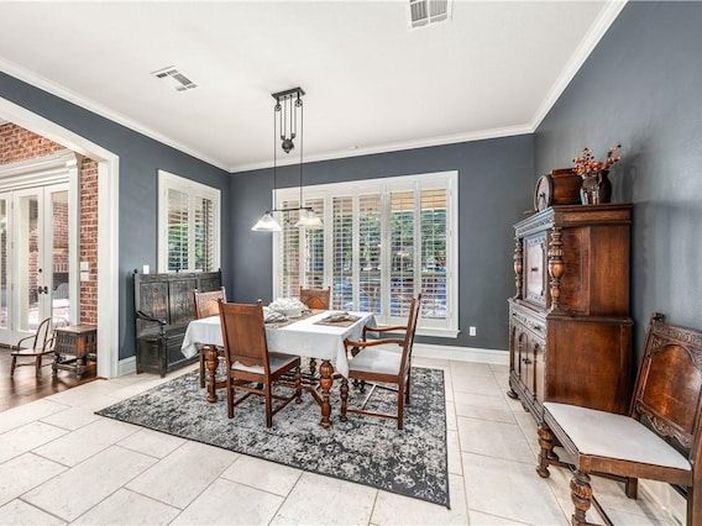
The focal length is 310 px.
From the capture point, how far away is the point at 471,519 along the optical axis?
156cm

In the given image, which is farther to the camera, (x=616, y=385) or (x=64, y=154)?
(x=64, y=154)

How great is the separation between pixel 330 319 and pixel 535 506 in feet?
5.94

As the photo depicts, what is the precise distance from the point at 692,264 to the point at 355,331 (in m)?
2.05

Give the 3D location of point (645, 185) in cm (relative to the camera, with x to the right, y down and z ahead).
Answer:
(170, -45, 182)

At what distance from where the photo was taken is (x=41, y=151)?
4114 mm

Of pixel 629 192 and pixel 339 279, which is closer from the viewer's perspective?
pixel 629 192

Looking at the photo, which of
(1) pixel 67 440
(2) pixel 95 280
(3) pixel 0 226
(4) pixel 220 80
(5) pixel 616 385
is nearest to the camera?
(5) pixel 616 385

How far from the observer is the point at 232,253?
5.43 metres

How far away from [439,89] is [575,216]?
1.85 metres

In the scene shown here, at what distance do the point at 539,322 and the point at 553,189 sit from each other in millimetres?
933

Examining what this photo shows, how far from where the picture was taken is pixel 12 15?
2064 millimetres

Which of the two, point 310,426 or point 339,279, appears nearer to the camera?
point 310,426

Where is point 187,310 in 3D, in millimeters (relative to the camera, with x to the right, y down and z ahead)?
(-2284, 662, 4283)

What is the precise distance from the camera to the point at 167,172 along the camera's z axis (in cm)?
417

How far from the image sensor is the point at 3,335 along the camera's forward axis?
4.60m

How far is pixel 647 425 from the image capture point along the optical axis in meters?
1.70

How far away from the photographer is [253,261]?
528 cm

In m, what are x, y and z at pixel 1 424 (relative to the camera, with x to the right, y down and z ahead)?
(-2.76, 1.27, 2.41)

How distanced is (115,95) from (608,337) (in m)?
4.62

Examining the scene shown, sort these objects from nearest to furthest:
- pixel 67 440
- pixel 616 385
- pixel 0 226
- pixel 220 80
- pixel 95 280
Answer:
pixel 616 385
pixel 67 440
pixel 220 80
pixel 95 280
pixel 0 226

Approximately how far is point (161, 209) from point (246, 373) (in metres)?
2.82

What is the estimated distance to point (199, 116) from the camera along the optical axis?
11.7ft
